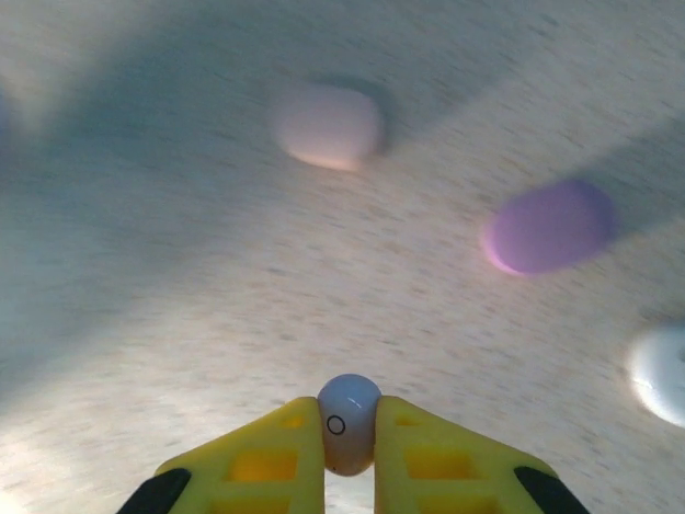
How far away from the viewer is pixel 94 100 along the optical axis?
0.286 m

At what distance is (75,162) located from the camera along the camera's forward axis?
0.932 ft

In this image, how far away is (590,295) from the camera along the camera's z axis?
8.58 inches

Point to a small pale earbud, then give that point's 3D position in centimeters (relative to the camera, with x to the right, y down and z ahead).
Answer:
(349, 421), at (0.1, 3.3, 8.6)

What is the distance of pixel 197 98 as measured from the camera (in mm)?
272

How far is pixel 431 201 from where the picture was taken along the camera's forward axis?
9.37 inches

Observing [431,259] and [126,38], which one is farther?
[126,38]

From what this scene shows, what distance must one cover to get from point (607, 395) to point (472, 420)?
68 mm

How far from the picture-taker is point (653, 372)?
0.193 metres

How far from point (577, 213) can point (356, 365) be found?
0.135m

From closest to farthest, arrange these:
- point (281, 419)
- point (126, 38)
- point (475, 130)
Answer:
point (281, 419) < point (475, 130) < point (126, 38)

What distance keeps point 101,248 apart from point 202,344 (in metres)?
0.094

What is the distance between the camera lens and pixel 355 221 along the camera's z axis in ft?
0.803

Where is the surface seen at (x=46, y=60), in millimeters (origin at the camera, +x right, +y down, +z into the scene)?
(-205, -136, 297)

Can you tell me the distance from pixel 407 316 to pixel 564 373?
0.085m

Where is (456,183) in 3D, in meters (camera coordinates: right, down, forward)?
(0.063, -0.040, 0.236)

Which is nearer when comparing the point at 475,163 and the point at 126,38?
the point at 475,163

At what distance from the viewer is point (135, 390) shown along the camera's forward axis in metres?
0.258
